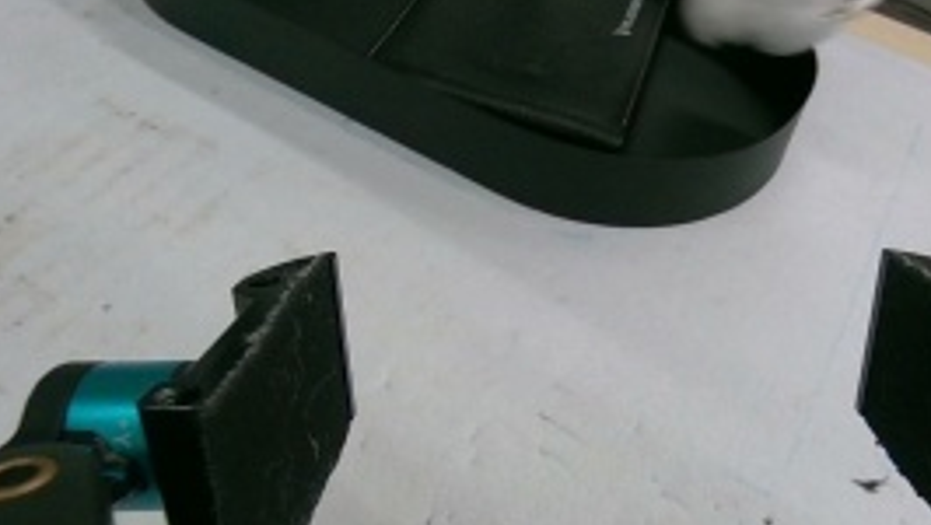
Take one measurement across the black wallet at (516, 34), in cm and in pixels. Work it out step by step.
Physical span ≈ 9.8 cm
Edges: (414, 1), (644, 75)
Apparent span = sqrt((644 - 414)^2 + (75 - 1)^2) = 242 px
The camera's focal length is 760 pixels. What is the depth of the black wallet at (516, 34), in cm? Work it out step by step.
Depth = focal length * physical span / apparent span = 760 * 9.8 / 242 = 30.8 cm
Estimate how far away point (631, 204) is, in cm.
25.1
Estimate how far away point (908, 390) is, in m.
0.101
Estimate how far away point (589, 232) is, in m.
0.255
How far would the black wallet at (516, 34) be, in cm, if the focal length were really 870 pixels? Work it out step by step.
Depth = focal length * physical span / apparent span = 870 * 9.8 / 242 = 35.2 cm
